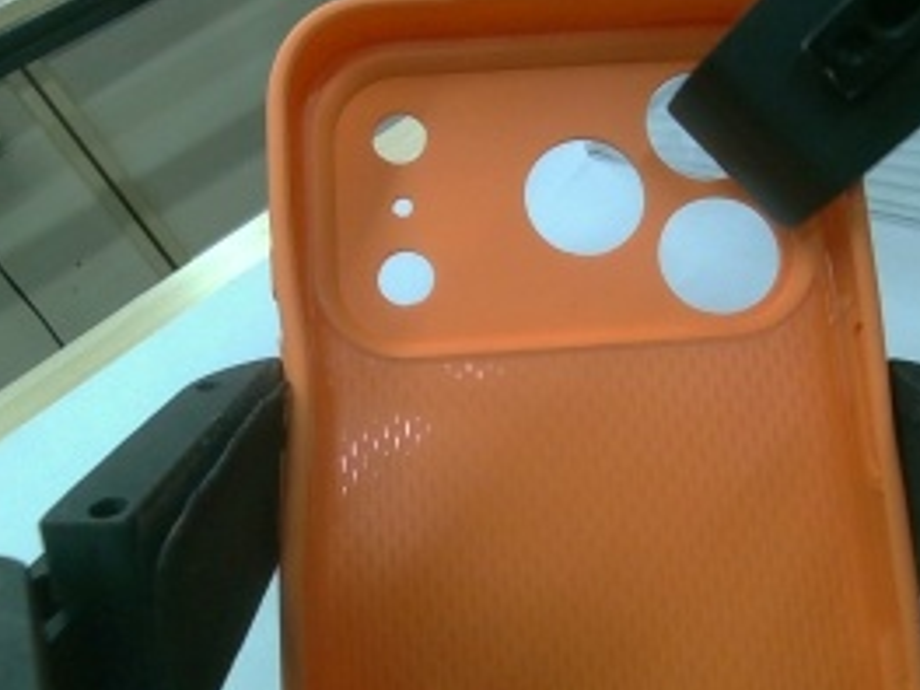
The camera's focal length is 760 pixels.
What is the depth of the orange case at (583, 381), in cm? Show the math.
True size ≈ 6.8 cm
Edge pixels: (291, 389), (882, 373)
Size in the image = sqrt((882 - 291)^2 + (389 - 373)^2) = 591 px
Distance = focal length * true size / size in the image = 760 * 6.8 / 591 = 8.7 cm
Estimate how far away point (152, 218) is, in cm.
140.8
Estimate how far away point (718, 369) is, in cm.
9.2
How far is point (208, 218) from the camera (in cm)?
147.6
